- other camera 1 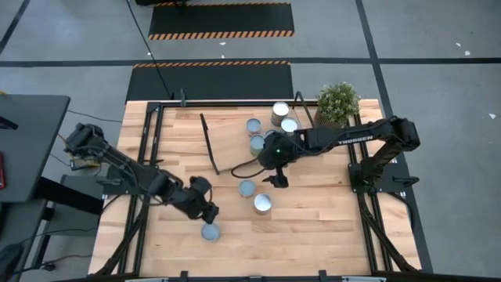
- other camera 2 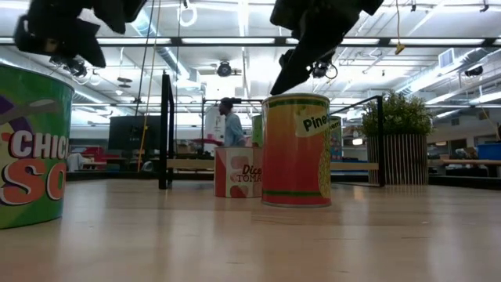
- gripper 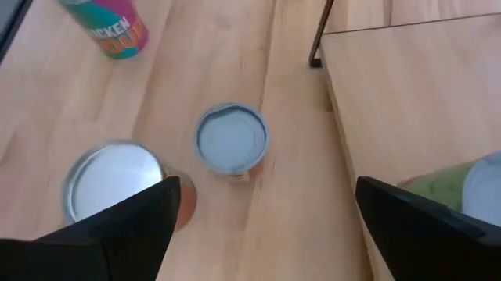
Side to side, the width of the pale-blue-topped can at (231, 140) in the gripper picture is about six centimetres.
